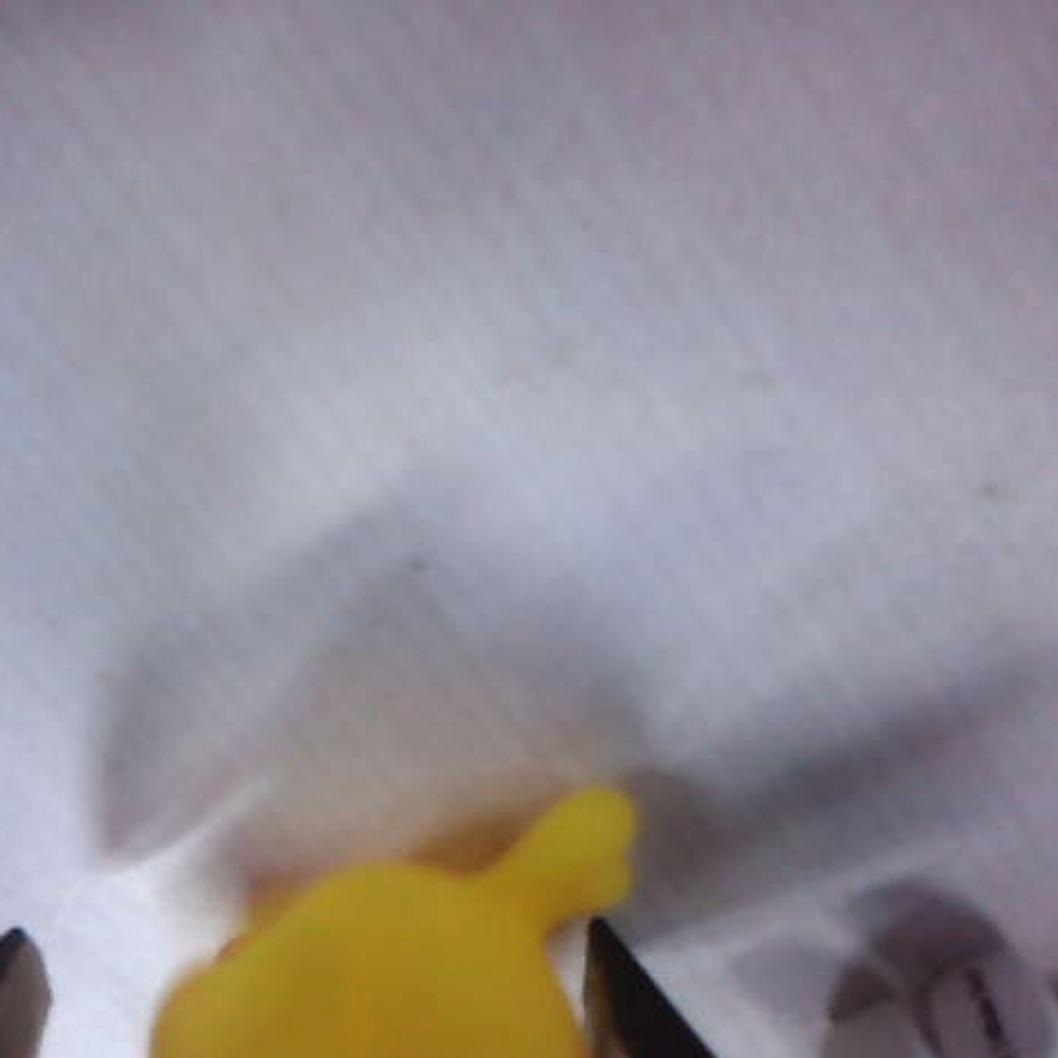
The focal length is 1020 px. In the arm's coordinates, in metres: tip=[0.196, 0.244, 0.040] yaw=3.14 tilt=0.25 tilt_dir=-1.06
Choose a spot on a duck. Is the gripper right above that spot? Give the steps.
Duck: at (391, 984)
Spot straight below the gripper: (318, 937)
Gap right in the picture ≈ 0.009 m
Gap up in the picture ≈ 0.004 m
Picture right, in the arm's axes = (cos(yaw), sin(yaw)) = (cos(3.14), sin(3.14)) = (-1.000, 0.002)
Picture up, in the arm's axes = (-sin(yaw), cos(yaw)) = (-0.002, -1.000)
Move = gap right · picture right + gap up · picture up = 0.009 · (-1.000, 0.002) + 0.004 · (-0.002, -1.000) = (-0.009, -0.004) m
Target = tip + move = (0.196, 0.244) + (-0.009, -0.004) = (0.187, 0.240) m
Distance to move = √((-0.009)² + (-0.004)²) = 0.010 m
Lined up (within 0.02 m)? 0.010 < 0.02, so yes
